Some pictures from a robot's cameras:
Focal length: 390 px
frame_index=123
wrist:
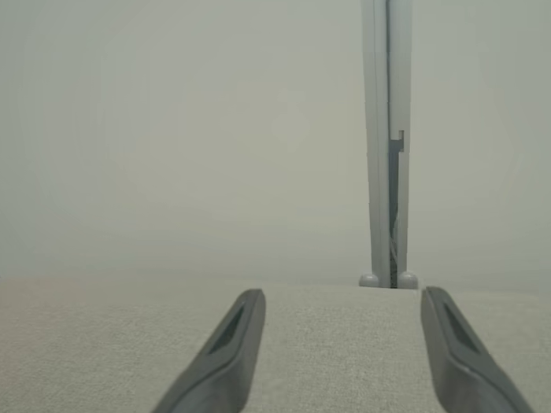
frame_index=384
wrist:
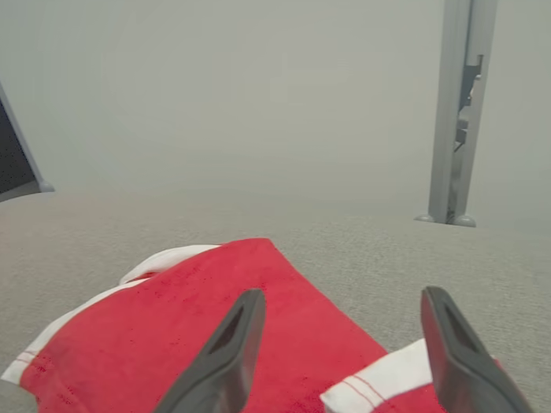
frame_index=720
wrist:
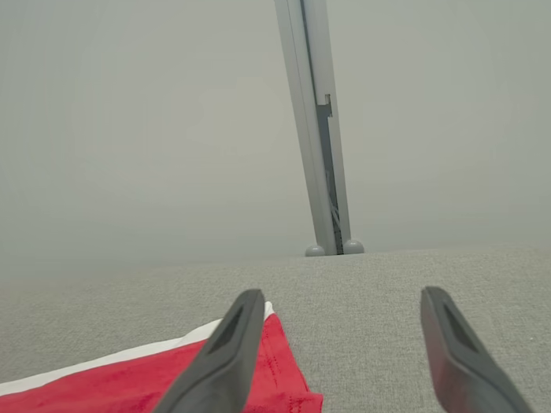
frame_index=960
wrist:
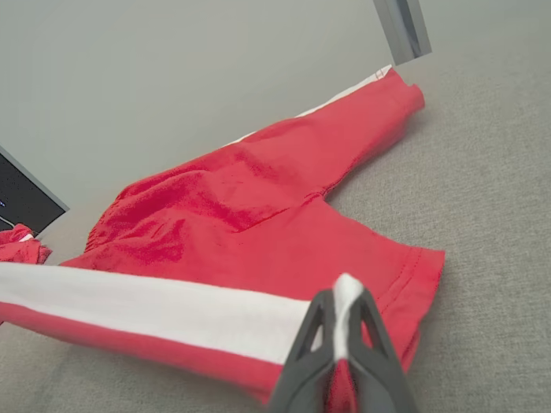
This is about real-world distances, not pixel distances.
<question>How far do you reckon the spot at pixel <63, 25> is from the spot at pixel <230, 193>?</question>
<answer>It's about 25.0 inches.</answer>
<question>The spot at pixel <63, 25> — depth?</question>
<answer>30.7 inches, roughly.</answer>
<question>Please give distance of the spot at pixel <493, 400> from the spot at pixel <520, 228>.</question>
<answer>My estimate is 3.6 inches.</answer>
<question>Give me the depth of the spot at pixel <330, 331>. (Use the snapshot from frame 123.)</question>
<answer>Its depth is about 13.6 inches.</answer>
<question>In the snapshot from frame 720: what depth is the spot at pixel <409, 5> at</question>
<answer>Maybe 22.8 inches.</answer>
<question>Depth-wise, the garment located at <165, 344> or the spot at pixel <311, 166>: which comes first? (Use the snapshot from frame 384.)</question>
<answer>That's the garment located at <165, 344>.</answer>
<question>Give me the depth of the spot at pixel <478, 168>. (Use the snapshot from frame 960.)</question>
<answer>I'd estimate 9.3 inches.</answer>
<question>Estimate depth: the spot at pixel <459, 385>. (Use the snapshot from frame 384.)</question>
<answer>2.7 inches or so.</answer>
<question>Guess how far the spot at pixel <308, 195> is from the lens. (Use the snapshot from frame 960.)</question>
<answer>Maybe 11.1 inches.</answer>
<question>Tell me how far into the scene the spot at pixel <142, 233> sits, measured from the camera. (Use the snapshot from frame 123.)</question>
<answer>34.7 inches.</answer>
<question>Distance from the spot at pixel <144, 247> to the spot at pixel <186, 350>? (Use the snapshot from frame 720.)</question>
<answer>Estimated: 22.5 inches.</answer>
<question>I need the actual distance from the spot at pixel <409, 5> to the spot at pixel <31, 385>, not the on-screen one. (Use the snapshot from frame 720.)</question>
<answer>Roughly 24.8 inches in a straight line.</answer>
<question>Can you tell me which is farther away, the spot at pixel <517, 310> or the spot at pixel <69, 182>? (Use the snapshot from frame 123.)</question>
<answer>The spot at pixel <69, 182>.</answer>
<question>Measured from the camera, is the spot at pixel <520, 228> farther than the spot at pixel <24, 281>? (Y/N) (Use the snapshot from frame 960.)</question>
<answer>N</answer>
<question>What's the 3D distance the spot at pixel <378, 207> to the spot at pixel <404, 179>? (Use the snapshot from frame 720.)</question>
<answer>It comes to 2.8 inches.</answer>
